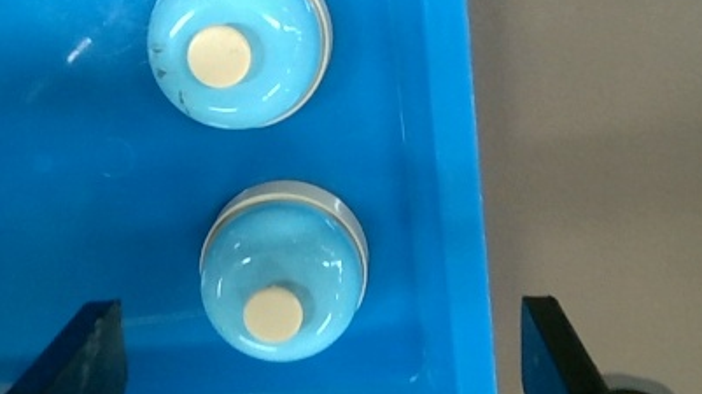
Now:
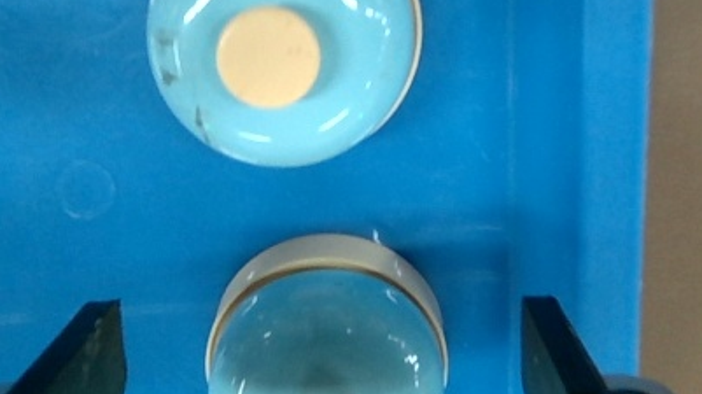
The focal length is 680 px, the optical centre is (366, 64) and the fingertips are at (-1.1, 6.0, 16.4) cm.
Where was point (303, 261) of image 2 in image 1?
[261, 196]
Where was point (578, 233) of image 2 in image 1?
[436, 168]
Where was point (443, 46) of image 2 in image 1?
[350, 43]
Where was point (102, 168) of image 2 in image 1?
[124, 141]
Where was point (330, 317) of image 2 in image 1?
[277, 231]
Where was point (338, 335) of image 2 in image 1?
[282, 241]
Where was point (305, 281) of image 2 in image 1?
[262, 208]
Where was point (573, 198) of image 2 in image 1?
[431, 142]
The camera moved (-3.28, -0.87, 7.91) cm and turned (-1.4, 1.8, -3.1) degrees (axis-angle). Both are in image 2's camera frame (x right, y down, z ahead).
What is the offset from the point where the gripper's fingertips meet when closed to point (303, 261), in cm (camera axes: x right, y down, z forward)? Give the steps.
Match in image 1: (261, 196)
Lens distortion: small
With the camera's turn undone = (261, 196) rotated by (1.4, -1.8, 3.1) degrees = (233, 173)
Shift in y = 173 - 261 = -88 px
Pixels from centre = 173 - 64 = 109 px
Depth = (focal length * move down - pixels from centre * move ahead) / shift = (680 * (-0.87) - 109 * 7.91) / (-88) = (-591.6 - 862.19) / (-88) = -1453.79 / (-88) = 16.5 cm
Right of the camera = (x - centre x) * depth / focal length = (303 - 366) * 16.5 / 680 = -1.5 cm
Down from the camera = (y - centre y) * depth / focal length = (261 - 64) * 16.5 / 680 = 4.8 cm
From the fingertips = (right, down, depth) - fingertips = (-1.5, 4.8, 16.5) - (-1.1, 6.0, 16.4) = (-0.4, -1.2, 0.1) cm
Would the fingertips close on that exact spot? maybe
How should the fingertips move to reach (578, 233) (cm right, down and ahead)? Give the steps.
Match in image 1: (436, 168)
Lens distortion: small
With the camera's turn undone = (436, 168) rotated by (1.4, -1.8, 3.1) degrees = (409, 154)
Shift in x = 409 - 578 = -169 px
Pixels from centre = 409 - 366 = 43 px
Depth = (focal length * move right - pixels from centre * move ahead) / shift = (680 * (-3.28) - 43 * 7.91) / (-169) = (-2230.4 - 340.13) / (-169) = -2570.53 / (-169) = 15.2 cm
Right of the camera = (x - centre x) * depth / focal length = (578 - 366) * 15.2 / 680 = 4.7 cm
Down from the camera = (y - centre y) * depth / focal length = (233 - 64) * 15.2 / 680 = 3.8 cm
From the fingertips = (right, down, depth) - fingertips = (4.7, 3.8, 15.2) - (-1.1, 6.0, 16.4) = (5.8, -2.2, -1.2) cm
Would the fingertips close on that exact spot? no
